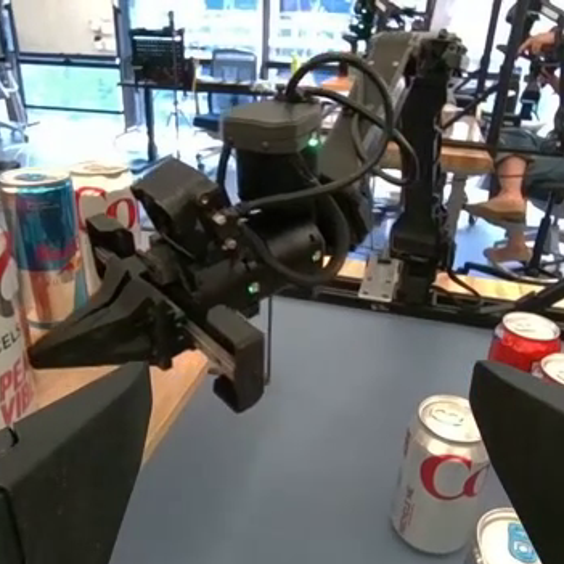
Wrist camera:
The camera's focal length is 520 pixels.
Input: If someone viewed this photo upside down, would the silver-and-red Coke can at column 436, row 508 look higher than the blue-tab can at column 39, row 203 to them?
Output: yes
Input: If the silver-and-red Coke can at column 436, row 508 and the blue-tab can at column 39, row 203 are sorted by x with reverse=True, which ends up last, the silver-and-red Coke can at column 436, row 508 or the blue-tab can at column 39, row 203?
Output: the blue-tab can
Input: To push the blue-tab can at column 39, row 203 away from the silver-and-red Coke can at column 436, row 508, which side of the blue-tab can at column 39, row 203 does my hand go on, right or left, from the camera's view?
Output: right
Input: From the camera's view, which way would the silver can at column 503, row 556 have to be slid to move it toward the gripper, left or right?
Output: left
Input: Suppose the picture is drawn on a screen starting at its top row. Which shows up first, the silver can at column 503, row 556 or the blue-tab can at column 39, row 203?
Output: the blue-tab can
